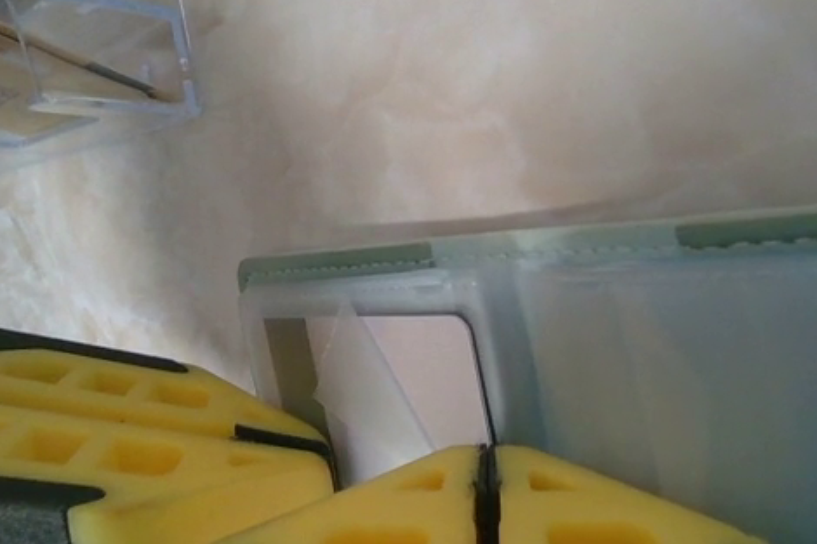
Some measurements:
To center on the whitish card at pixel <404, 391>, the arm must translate left.
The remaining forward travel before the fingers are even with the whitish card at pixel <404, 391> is 2cm.
